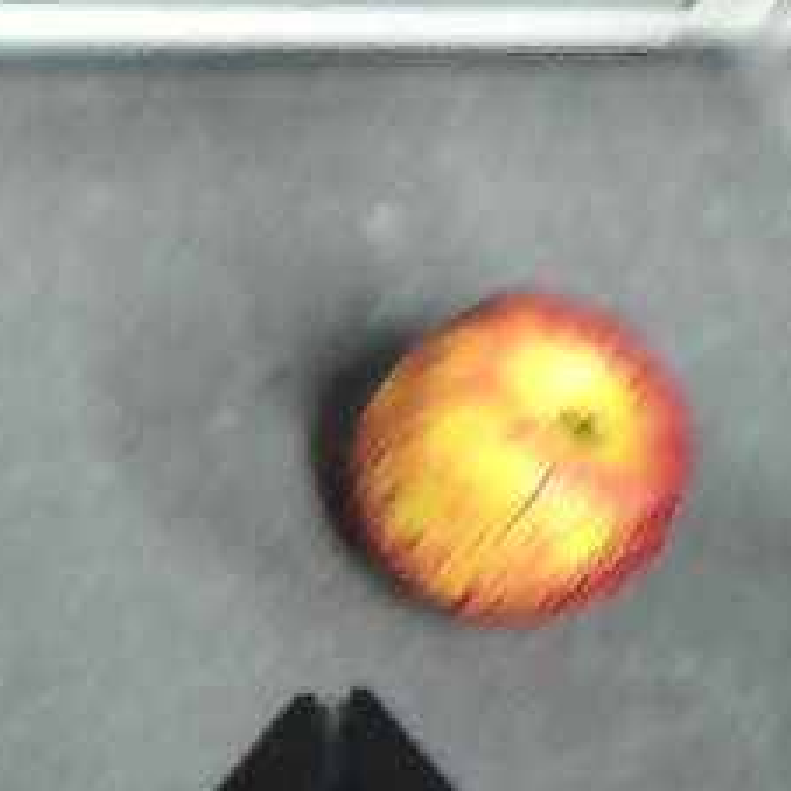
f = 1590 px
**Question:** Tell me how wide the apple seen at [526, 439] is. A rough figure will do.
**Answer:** 0.08 meters.

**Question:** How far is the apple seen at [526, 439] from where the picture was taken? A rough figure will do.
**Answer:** 0.34 meters.

